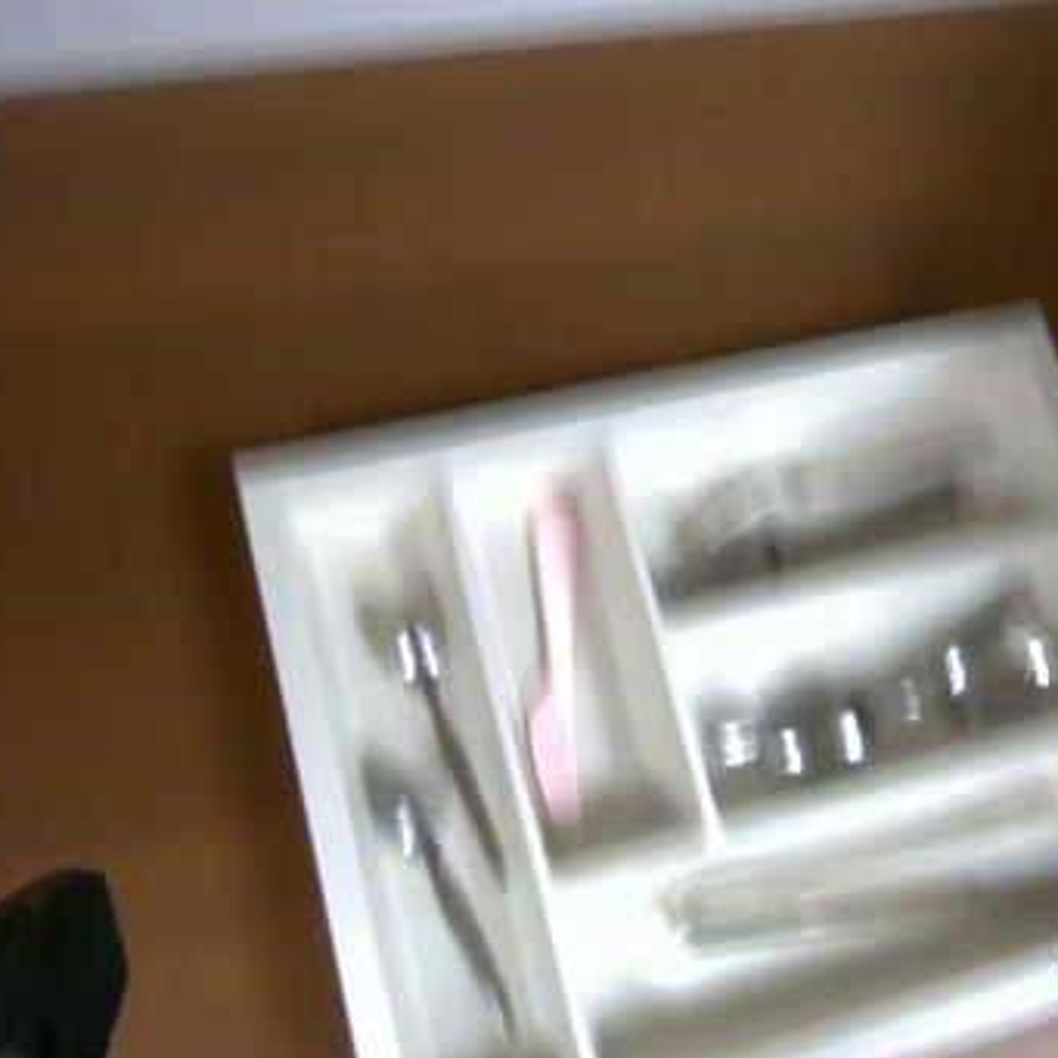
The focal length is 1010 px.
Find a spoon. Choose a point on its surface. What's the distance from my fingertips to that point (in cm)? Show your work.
Where the fingertips would meet: pixel (596, 917), depth ≈ 9.5 cm
Spoon: pixel (404, 820), depth ≈ 48.7 cm
Forward = object depth − fingertip depth = 48.7 − 9.5 = 39.2 cm
Right of the fingertips ≈ -9.7 cm
Down from the fingertips ≈ 9.2 cm
Total distance = √(forward² + right² + down²) = √(39.2² + (-9.7)² + 9.2²) = 41.4 cm
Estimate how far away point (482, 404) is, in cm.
54.8
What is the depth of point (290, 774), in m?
0.49
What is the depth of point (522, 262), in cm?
57.2
